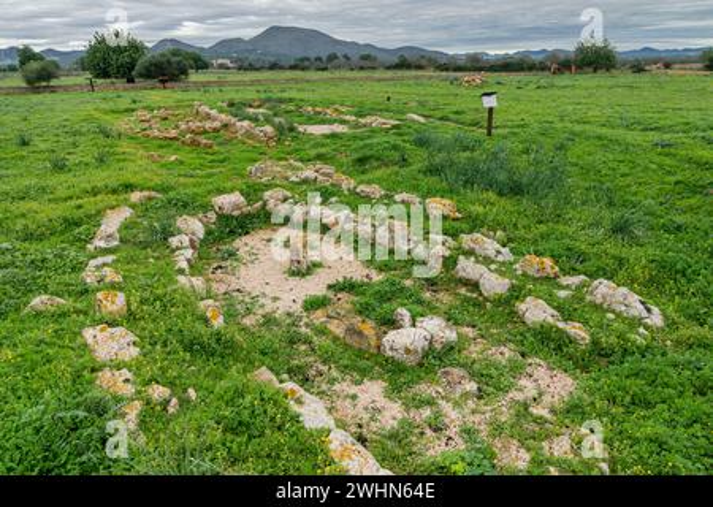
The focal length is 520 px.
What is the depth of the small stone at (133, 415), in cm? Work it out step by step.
Opposite edges: (138, 400), (130, 430)
Real size ≈ 37.3 cm
Size in the image = √((138 − 130)² + (430 − 400)²) = 31 px
Depth = focal length × real size / size in the image = 520 × 37.3 / 31 = 625.7 cm
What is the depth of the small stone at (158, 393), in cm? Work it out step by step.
Opposite edges: (146, 392), (171, 392)
Real size ≈ 32.2 cm
Size in the image = 171 − 146 = 25 px
Depth = focal length × real size / size in the image = 520 × 32.2 / 25 = 669.8 cm
